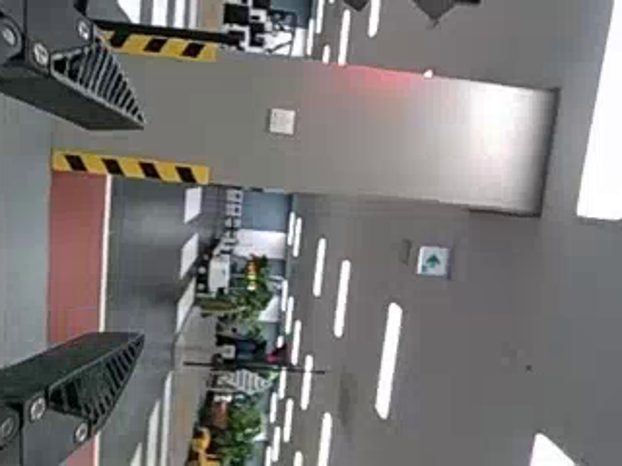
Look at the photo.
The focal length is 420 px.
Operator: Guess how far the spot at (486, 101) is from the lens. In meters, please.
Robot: I'd say 2.341 meters.
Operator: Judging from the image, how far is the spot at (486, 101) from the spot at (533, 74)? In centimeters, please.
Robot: The distance is about 54.9 centimeters.
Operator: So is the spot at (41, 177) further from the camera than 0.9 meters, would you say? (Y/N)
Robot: Y
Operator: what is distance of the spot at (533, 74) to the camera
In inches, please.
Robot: Around 103.2 inches.
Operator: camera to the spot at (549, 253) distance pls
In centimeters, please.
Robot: 236.1 centimeters from the camera.
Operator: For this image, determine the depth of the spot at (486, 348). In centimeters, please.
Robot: It's 285.8 centimeters away.
